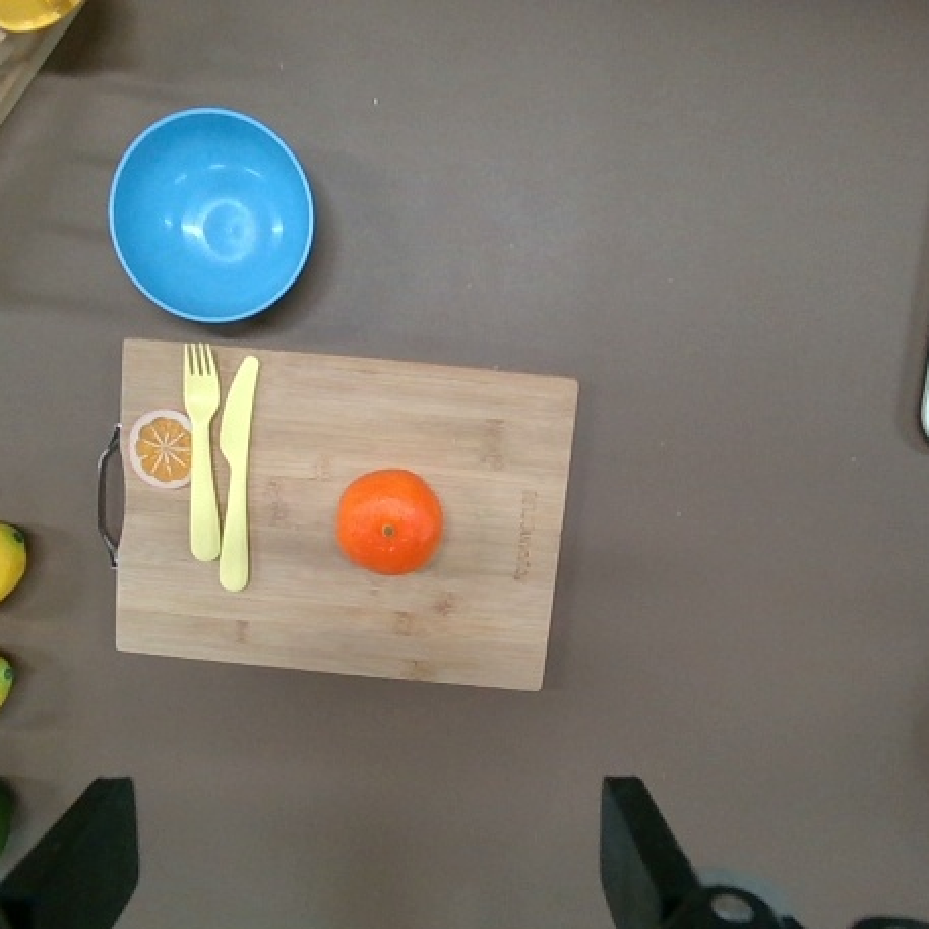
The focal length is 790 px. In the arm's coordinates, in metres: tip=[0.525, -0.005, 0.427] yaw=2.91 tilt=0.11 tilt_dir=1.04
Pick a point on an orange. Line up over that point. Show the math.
Orange: pixel (389, 509)
Spot straight below the gripper: (426, 469)
Offset right in the picture ≈ -0.023 m
Offset up in the picture ≈ -0.017 m
Picture right, in the arm's axes = (cos(yaw), sin(yaw)) = (cos(2.91), sin(2.91)) = (-0.973, 0.230)
Picture up, in the arm's axes = (-sin(yaw), cos(yaw)) = (-0.230, -0.973)
Move = offset right × picture right + offset up × picture up = -0.023 × (-0.973, 0.230) + (-0.017) × (-0.230, -0.973) = (0.026, 0.011) m
New position = tip + move = (0.525, -0.005) + (0.026, 0.011) = (0.551, 0.006) m
Length of the move = √(0.026² + 0.011²) = 0.028 m
Already lined up (within 0.02 m)? 0.028 ≥ 0.02, so no
